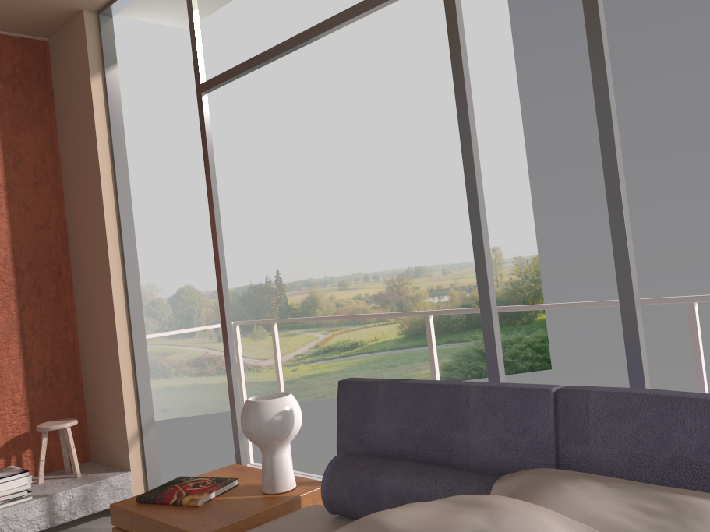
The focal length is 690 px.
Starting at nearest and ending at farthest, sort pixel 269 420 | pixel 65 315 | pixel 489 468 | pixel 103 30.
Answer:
pixel 489 468
pixel 269 420
pixel 103 30
pixel 65 315

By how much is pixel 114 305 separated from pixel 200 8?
2.00 meters

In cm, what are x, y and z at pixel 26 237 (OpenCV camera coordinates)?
(-214, -19, 452)

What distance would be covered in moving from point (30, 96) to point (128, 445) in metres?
2.39

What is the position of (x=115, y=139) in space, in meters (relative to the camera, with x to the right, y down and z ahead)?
(-1.51, -0.80, 4.37)

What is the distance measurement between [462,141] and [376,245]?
19044mm

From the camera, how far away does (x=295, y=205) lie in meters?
21.3

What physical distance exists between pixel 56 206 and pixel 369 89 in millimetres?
17850

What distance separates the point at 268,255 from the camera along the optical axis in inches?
835

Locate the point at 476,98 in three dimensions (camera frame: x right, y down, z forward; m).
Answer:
(3.87, -5.33, 21.86)

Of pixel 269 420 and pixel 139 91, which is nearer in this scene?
pixel 269 420

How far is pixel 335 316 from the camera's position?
163 inches

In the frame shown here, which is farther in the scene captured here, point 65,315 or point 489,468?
point 65,315

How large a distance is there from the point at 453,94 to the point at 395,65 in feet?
6.69

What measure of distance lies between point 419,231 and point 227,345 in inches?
717

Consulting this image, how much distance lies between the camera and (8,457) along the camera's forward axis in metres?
4.34

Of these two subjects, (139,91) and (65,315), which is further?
(139,91)

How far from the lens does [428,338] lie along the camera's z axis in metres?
3.64

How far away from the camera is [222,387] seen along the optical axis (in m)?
21.0

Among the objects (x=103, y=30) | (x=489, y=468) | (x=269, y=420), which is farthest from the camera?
(x=103, y=30)

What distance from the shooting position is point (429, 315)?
3628mm

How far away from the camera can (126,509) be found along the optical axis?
8.24ft

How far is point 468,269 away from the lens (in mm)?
21706
